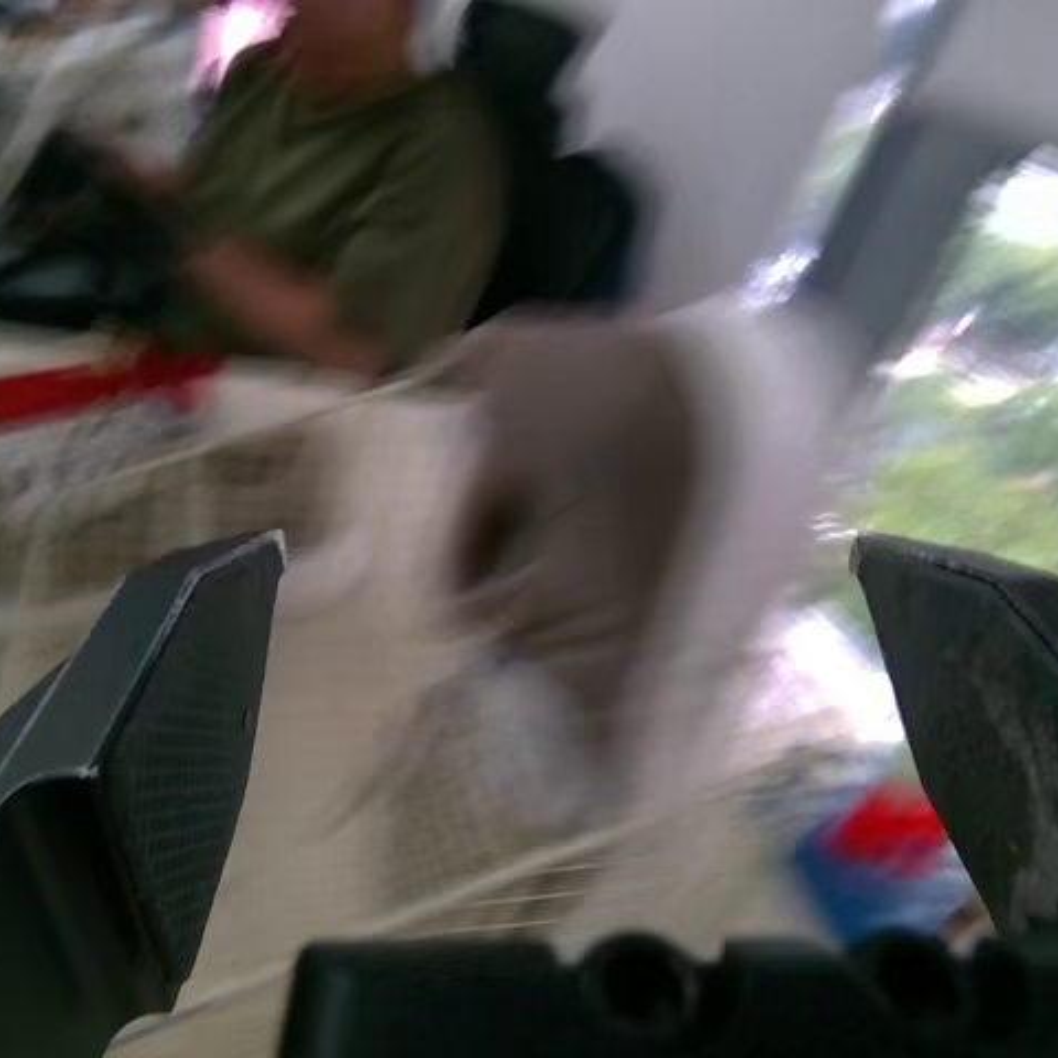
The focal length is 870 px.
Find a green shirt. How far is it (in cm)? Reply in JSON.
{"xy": [373, 197], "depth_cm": 91.2}
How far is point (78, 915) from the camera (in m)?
0.06
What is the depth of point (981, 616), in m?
0.08
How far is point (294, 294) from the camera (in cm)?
91.3
